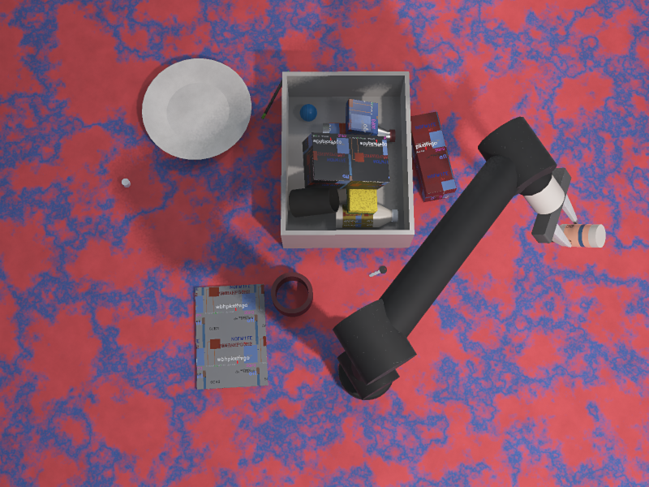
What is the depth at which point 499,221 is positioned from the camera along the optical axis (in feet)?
6.48

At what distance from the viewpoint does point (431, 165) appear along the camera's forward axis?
76.45 inches

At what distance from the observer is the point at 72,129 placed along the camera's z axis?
6.674ft

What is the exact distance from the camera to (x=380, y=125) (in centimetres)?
203.4

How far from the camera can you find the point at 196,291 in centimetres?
192.1

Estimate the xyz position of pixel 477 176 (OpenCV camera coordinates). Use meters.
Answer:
(0.265, -0.116, 1.423)

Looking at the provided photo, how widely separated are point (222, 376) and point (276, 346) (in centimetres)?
14.0

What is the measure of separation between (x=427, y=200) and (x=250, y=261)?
1.471 feet

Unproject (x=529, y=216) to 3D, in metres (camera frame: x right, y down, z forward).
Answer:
(0.493, -0.065, 1.978)

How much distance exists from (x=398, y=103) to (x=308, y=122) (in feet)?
0.76

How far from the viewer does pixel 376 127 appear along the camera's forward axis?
193.5 centimetres

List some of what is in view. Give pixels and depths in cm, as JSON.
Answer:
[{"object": "mug", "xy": [313, 201], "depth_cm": 188.4}, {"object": "bottle", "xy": [583, 234], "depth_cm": 159.3}]

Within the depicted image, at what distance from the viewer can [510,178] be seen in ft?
4.62

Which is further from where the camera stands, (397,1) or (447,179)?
(397,1)

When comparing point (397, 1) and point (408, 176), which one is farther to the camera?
point (397, 1)

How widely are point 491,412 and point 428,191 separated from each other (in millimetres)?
527

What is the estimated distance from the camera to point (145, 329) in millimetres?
1908

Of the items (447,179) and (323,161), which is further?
(447,179)
